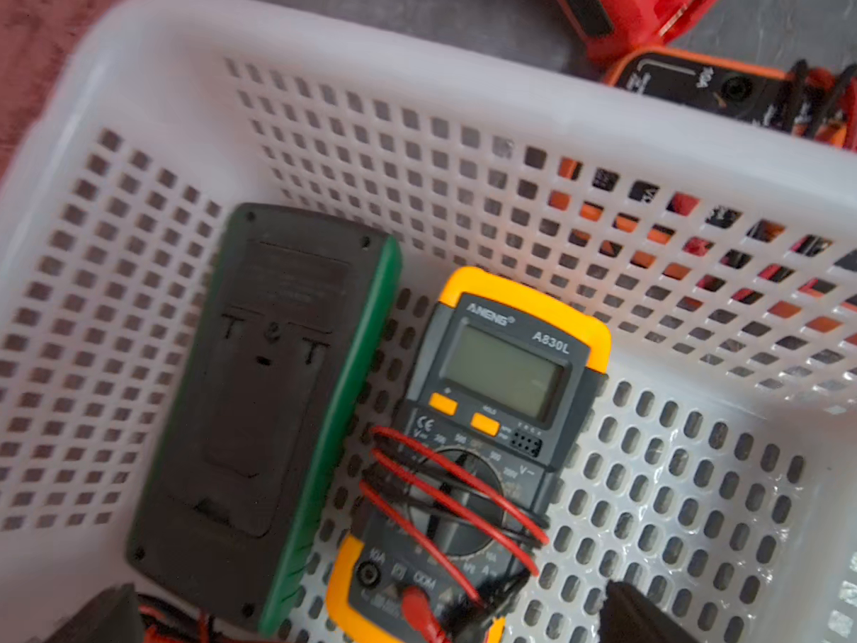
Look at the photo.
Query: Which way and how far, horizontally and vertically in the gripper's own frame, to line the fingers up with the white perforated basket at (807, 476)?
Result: Right: 17.2 centimetres, down: 4.1 centimetres.
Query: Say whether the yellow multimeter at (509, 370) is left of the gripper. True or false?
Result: False.
